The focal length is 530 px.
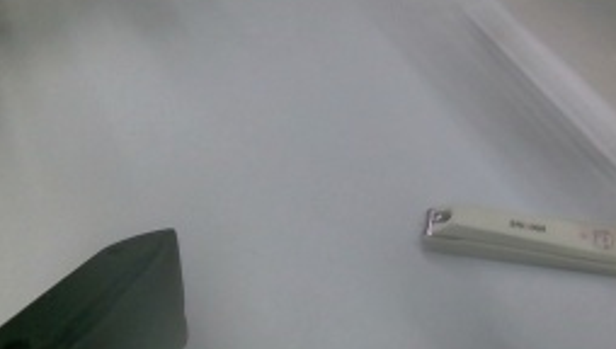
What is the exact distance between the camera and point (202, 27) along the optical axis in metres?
0.29

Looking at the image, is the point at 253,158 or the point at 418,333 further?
the point at 253,158

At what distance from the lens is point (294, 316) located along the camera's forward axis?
0.18 meters

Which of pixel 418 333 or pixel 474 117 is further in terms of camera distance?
pixel 474 117

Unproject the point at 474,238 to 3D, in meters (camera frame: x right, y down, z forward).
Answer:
(0.056, 0.021, 0.170)

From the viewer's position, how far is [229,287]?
194 mm

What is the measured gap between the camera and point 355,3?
27.0 centimetres

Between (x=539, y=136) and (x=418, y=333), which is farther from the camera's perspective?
(x=539, y=136)

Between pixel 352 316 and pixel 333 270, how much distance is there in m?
0.02

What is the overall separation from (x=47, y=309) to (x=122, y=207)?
164 mm

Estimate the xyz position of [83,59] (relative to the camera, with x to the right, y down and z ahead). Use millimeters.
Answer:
(-115, -59, 296)

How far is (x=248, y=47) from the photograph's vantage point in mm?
271

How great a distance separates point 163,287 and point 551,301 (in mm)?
127

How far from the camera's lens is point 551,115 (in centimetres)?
20.1

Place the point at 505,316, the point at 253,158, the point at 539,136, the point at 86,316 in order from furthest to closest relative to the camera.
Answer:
the point at 253,158 > the point at 539,136 > the point at 505,316 > the point at 86,316

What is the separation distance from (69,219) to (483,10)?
0.674ft

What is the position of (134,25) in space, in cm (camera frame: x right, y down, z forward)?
(-9.1, -7.9, 30.4)

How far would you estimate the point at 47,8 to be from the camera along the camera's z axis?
33.4 cm

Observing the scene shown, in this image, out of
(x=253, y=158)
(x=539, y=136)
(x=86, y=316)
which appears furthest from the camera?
(x=253, y=158)

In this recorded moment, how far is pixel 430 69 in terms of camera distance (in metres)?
0.23

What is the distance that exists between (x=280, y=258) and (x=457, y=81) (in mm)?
107

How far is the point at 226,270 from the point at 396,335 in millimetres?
69

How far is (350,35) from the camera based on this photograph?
0.26m
